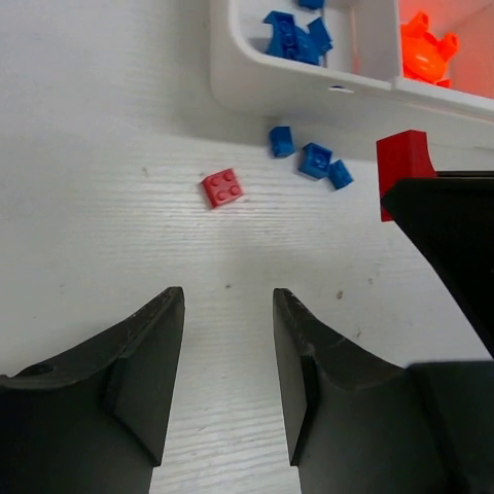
**Question:** Poking the held red lego at pixel (402, 164) so it drifts away from the small red brick at pixel (222, 187): left or right side, as the camera sees it?
**Answer:** Left.

**Question:** Of the held red lego at pixel (402, 164) or the small red brick at pixel (222, 187), which one would someone be wrong to call the one on the left in this photo?
**Answer:** The held red lego.

**Question:** Would the loose blue legos lead if the loose blue legos and the held red lego at pixel (402, 164) got reeled in toward the camera together?
**Answer:** No.

**Question:** If a portrait-mode effect kept the foreground crisp and blurred the background, which of the held red lego at pixel (402, 164) or the loose blue legos would end up sharper?
**Answer:** The held red lego.

